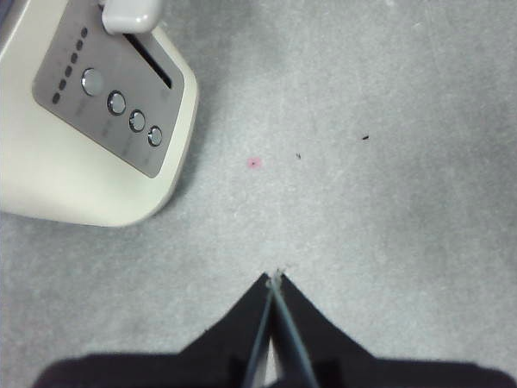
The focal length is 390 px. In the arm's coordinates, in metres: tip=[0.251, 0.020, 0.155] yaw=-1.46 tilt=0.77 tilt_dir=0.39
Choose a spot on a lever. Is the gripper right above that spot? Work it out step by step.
Lever: pixel (131, 13)
Spot straight below the gripper: (330, 315)
Offset right in the image ≈ -0.080 m
Offset up in the image ≈ 0.139 m
Image right, in the arm's axes = (cos(yaw), sin(yaw)) = (cos(-1.46), sin(-1.46)) = (0.111, -0.994)
Image up, in the arm's axes = (-sin(yaw), cos(yaw)) = (0.994, 0.111)
Move = offset right * image right + offset up * image up = -0.080 * (0.111, -0.994) + 0.139 * (0.994, 0.111) = (0.129, 0.095) m
Goal = tip + move = (0.251, 0.020) + (0.129, 0.095) = (0.380, 0.115) m
Length of the move = sqrt(0.129^2 + 0.095^2) = 0.160 m
Lined up (within 0.02 m)? 0.160 >= 0.02, so no
